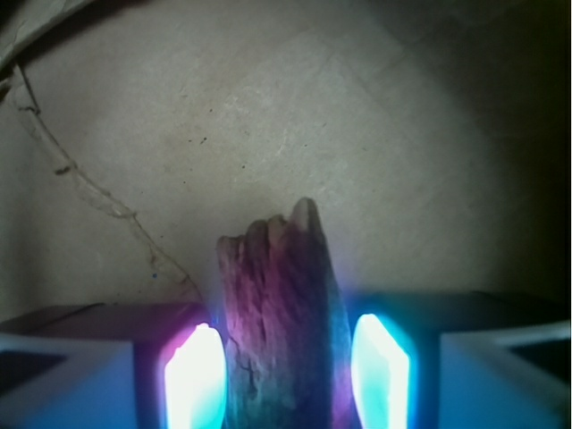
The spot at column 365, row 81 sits 6.1 cm from the camera.
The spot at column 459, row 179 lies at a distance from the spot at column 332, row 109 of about 3.1 cm.
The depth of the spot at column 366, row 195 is 6.1 cm.
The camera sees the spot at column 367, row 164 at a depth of 6.1 cm.
